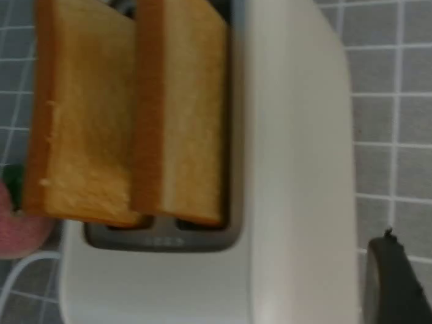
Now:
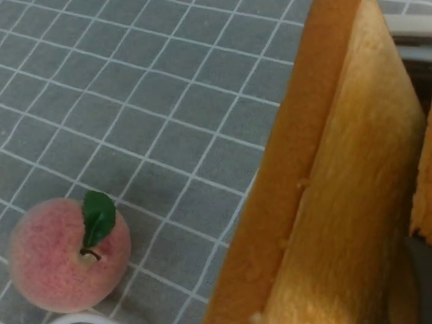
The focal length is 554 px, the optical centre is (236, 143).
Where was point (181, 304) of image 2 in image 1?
hidden
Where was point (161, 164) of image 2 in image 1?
hidden
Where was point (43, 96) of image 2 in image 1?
out of view
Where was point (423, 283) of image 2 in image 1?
on the gripper
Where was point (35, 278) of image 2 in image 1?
out of view
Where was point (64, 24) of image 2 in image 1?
out of view
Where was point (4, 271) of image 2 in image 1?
out of view
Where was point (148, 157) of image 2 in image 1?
hidden
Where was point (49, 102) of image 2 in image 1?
out of view
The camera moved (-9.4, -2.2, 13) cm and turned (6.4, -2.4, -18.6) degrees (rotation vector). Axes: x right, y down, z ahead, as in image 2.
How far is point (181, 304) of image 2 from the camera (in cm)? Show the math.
In image 1: hidden, so can't triangulate
Depth ≈ 38.0 cm
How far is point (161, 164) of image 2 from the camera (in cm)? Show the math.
In image 1: hidden, so can't triangulate
Depth ≈ 44.9 cm
